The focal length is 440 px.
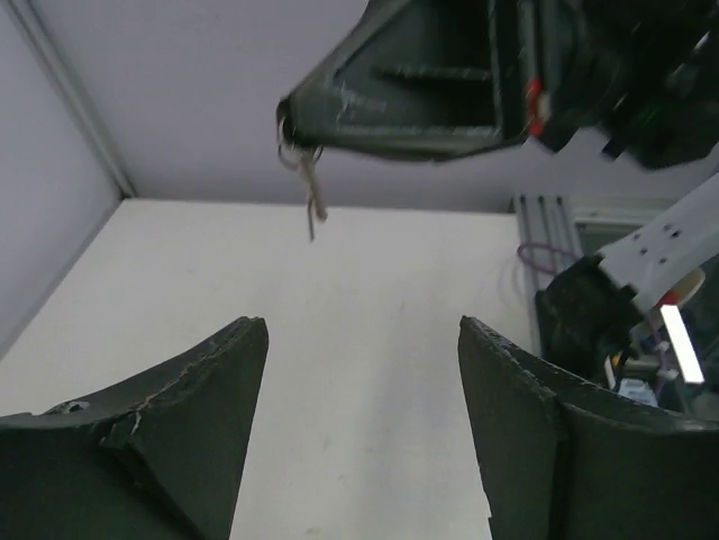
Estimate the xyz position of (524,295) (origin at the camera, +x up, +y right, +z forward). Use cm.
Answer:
(-2.9, 22.5, 60.4)

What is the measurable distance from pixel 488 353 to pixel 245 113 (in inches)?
26.97

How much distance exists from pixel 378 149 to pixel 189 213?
0.69 meters

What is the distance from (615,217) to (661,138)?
0.51 meters

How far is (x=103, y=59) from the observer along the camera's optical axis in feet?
2.19

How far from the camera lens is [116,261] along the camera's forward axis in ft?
2.29

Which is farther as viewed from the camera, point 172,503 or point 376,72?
point 376,72

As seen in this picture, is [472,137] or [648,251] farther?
[648,251]

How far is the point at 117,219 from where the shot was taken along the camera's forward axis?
0.77 meters

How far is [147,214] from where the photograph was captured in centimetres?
76.9

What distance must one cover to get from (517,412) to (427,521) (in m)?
0.40

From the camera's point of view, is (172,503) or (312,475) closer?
(172,503)

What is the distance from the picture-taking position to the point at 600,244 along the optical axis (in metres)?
0.66

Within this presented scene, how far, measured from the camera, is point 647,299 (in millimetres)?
414

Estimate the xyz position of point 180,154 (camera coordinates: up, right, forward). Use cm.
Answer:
(21.4, -32.1, 78.3)

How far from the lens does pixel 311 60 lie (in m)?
0.62

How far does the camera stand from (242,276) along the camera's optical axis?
0.66 metres

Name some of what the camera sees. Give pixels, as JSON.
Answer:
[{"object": "silver key", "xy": [311, 200]}]
